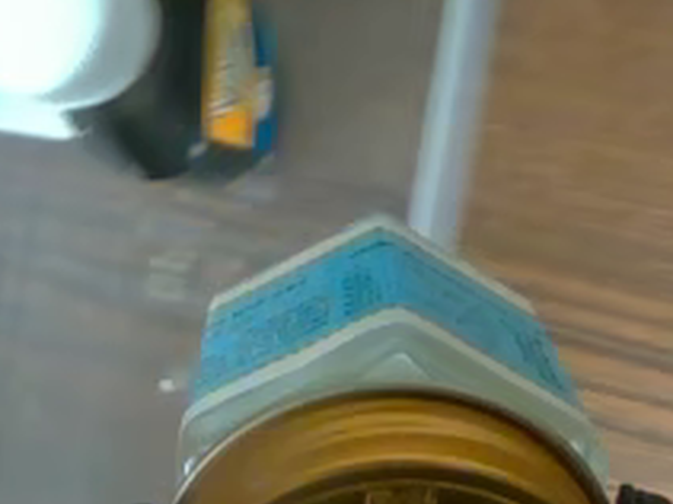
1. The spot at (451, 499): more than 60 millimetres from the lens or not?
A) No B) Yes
B) Yes
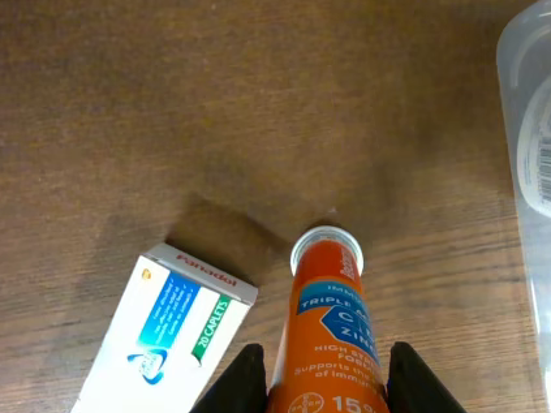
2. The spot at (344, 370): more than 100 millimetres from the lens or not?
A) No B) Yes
A) No
